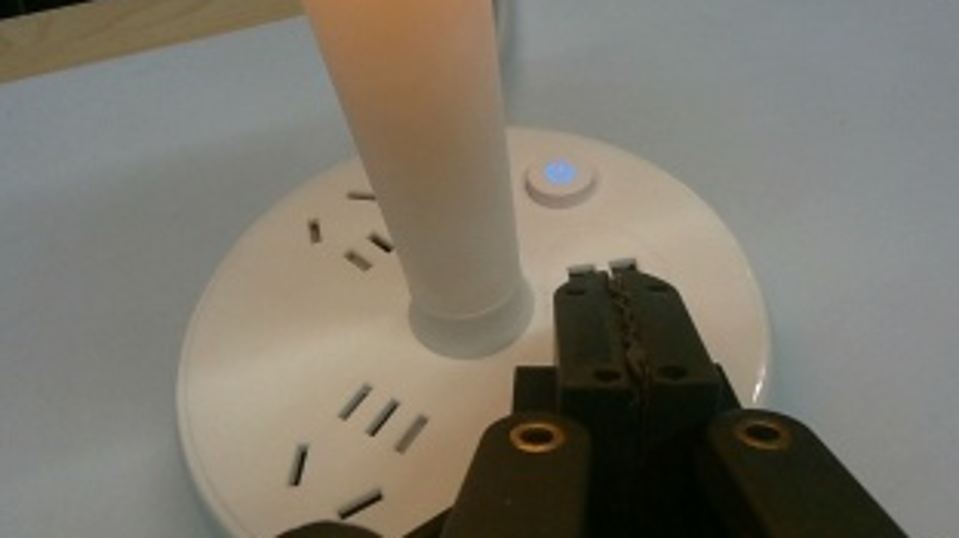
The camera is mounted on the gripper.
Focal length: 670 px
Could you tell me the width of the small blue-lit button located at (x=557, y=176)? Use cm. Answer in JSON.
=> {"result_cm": 1.5}
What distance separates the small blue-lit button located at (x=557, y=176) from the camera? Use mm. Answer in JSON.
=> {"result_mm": 150}
